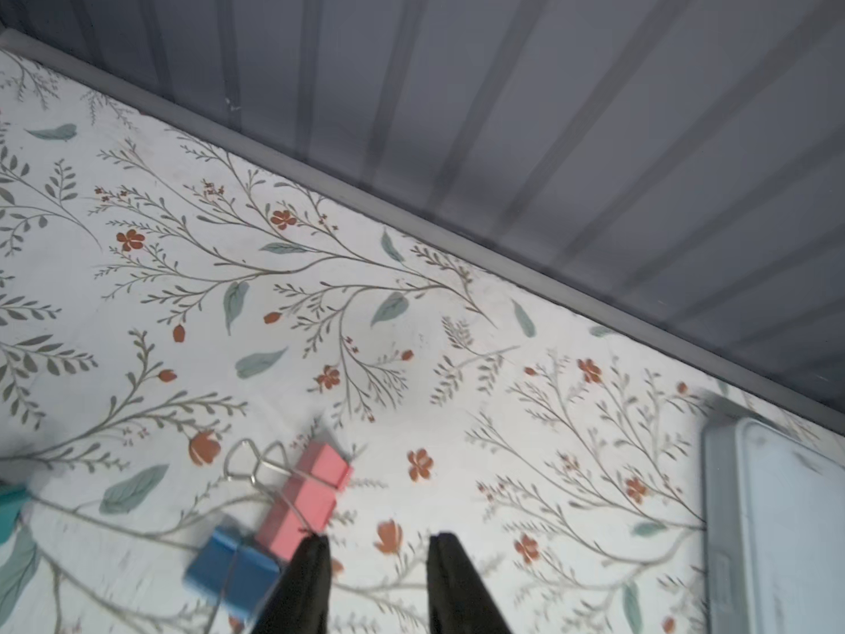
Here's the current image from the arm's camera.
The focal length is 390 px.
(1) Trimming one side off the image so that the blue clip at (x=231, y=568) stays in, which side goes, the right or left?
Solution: right
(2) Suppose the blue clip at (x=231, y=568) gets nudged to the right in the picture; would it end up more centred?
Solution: yes
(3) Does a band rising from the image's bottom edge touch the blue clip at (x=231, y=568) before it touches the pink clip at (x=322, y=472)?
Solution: yes
